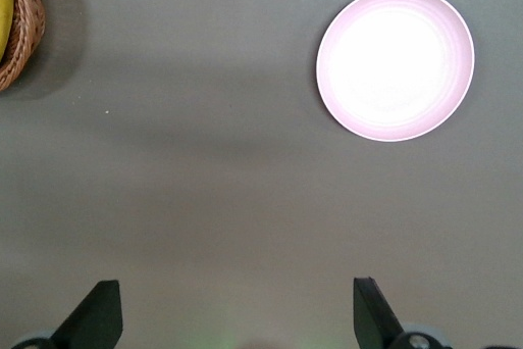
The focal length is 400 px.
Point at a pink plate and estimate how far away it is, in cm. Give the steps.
Pixel: (397, 63)
Endpoints: (316, 64), (473, 64)
Apparent size = 473 - 316 = 157 px
Physical size ≈ 19.5 cm
Distance = focal length × physical size / apparent size = 400 × 19.5 / 157 = 49.7 cm
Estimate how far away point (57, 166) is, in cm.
61.9
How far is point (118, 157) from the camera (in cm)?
60.1
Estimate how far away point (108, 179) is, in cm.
61.3
